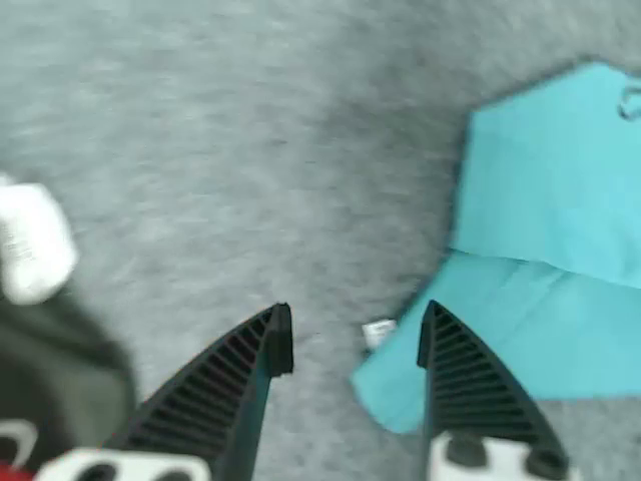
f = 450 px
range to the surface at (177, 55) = 22.1 centimeters
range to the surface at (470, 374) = 9.8 centimeters
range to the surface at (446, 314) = 12.1 centimeters
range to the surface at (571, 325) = 20.9 centimeters
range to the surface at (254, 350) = 11.4 centimeters
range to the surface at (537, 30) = 22.0 centimeters
